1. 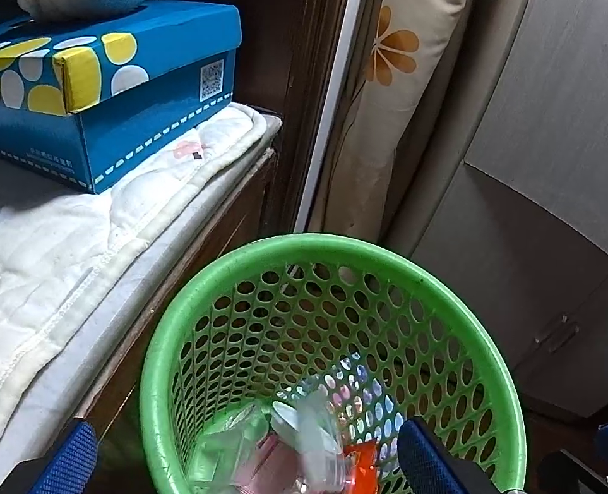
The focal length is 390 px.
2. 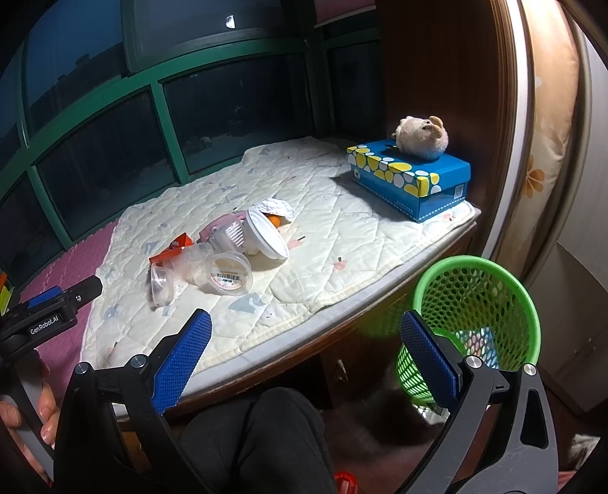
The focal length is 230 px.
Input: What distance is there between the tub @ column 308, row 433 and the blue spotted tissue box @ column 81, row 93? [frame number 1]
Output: 37.1cm
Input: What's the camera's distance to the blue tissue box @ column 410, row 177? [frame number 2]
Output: 33.3cm
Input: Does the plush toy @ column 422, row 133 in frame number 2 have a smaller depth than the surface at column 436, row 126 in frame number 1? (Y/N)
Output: Y
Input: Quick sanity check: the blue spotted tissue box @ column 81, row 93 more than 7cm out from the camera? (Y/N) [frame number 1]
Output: Y
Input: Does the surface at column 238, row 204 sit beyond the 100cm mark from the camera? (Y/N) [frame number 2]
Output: N
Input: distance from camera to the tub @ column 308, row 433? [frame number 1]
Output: 37.8cm
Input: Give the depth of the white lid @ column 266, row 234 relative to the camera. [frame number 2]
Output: 32.7cm
